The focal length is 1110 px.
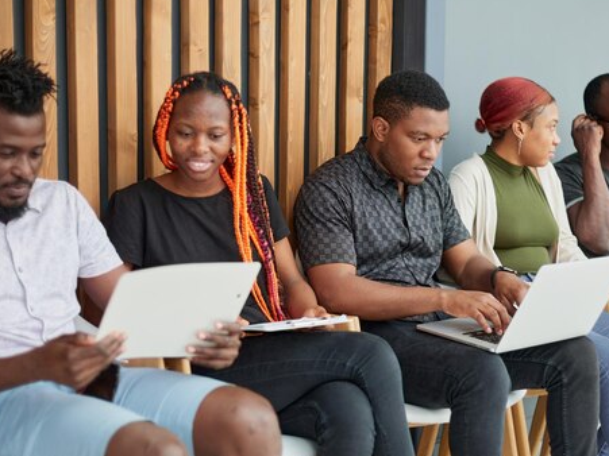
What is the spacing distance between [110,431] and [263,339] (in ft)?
2.42

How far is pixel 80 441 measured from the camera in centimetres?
203

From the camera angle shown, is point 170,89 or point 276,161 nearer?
point 170,89

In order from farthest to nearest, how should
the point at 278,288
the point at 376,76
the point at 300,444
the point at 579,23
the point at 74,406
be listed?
the point at 579,23
the point at 376,76
the point at 278,288
the point at 300,444
the point at 74,406

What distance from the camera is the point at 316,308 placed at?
2.84 m

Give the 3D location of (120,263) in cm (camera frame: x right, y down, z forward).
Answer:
(-42, 8, 259)

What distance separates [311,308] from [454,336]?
0.38 m

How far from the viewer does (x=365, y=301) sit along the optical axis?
297cm

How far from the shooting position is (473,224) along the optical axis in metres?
3.51

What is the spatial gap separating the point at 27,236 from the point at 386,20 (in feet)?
5.64

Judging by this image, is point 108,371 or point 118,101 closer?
point 108,371

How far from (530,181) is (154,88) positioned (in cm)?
134

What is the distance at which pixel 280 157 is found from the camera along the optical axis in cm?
341

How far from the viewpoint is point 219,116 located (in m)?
2.83

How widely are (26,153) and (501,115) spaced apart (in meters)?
1.81

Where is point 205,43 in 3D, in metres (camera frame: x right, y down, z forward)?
(-0.28, -0.52, 3.13)

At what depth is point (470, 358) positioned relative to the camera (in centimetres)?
277

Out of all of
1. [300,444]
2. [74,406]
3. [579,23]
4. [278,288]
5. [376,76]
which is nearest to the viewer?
[74,406]

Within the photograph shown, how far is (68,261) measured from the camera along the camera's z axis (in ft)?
7.97

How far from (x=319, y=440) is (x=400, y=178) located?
96 cm

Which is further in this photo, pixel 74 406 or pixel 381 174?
pixel 381 174

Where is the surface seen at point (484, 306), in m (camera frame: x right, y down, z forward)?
(0.47, 0.21, 2.89)

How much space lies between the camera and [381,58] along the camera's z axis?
3.66 m
